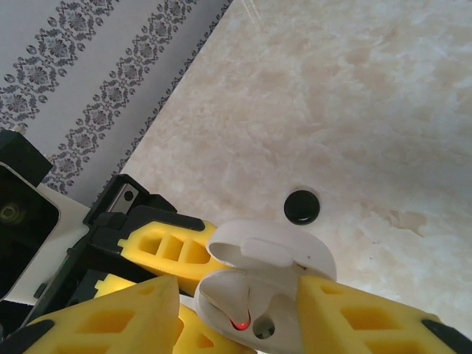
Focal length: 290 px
- The black earbud at pixel [302, 207] — depth?
- It's about 39.3 cm away.
- Vertical misalignment, gripper frame, to the white earbud at pixel [225, 296]: how much and which way?
- Offset is 0.4 cm down.
- How far would my fingertips travel in a straight line to get to the small red light?
- Something like 1.3 cm.
- Left or right of the gripper: the black earbud at pixel [302, 207]?
- Right for the black earbud at pixel [302, 207].
- Depth to the white earbud at pixel [225, 296], please.
- Looks like 9.6 cm.
